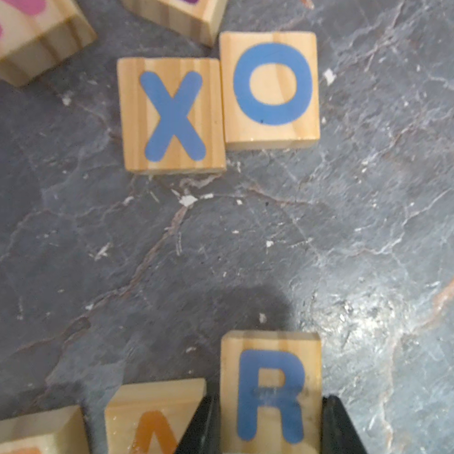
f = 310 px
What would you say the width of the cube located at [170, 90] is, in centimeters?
2.9
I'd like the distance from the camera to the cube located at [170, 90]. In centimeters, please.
9.0
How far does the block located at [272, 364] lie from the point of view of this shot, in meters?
0.090
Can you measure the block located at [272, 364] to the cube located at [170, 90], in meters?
0.080
